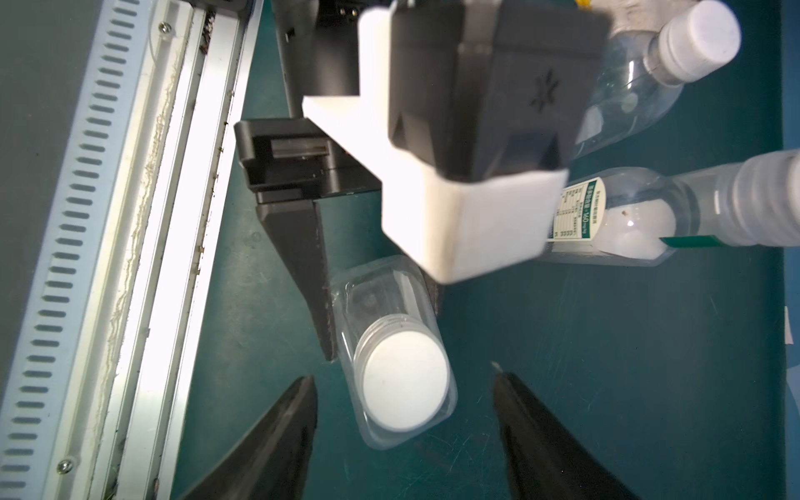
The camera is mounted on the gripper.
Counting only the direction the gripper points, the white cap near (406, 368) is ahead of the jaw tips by sixteen millimetres.
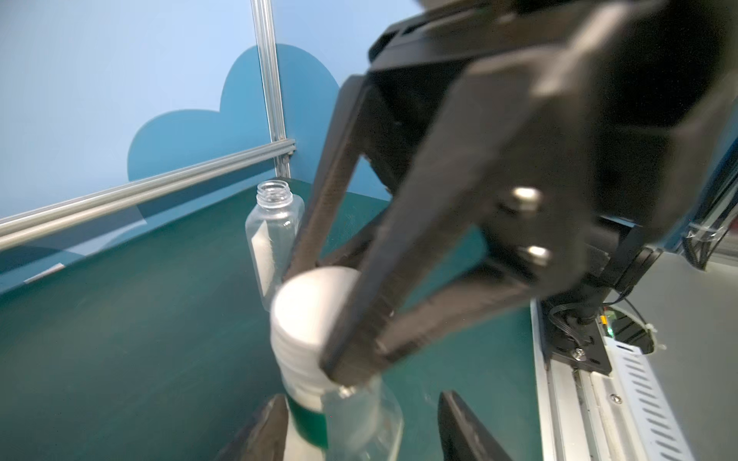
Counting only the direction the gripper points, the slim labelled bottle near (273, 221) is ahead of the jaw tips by two hundred three millimetres.
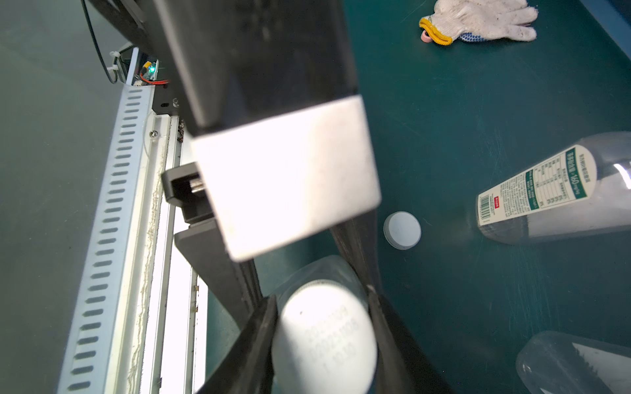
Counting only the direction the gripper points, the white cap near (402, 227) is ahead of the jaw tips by one hundred forty-nine millimetres.
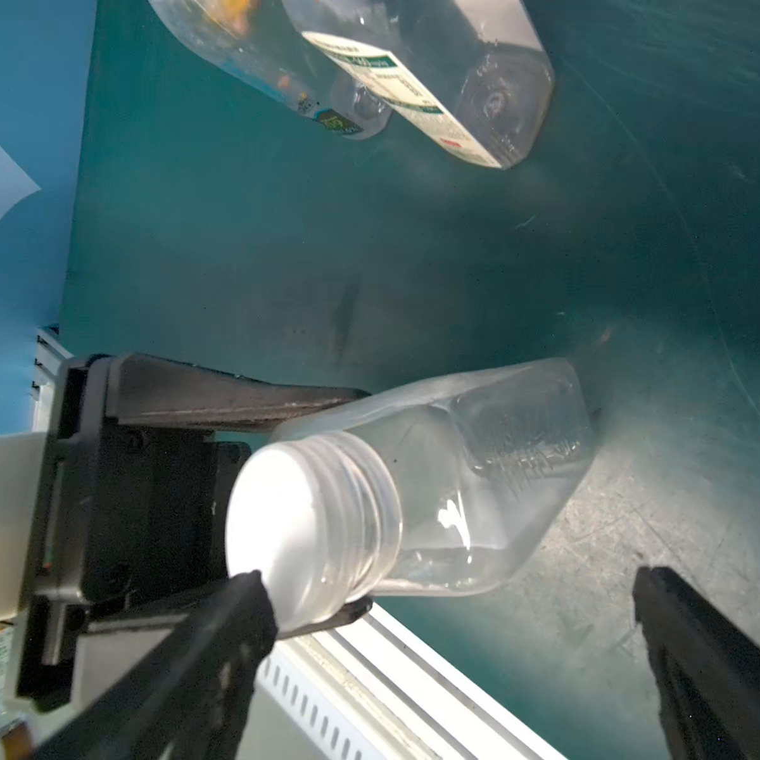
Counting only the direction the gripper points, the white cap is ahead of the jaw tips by six millimetres.
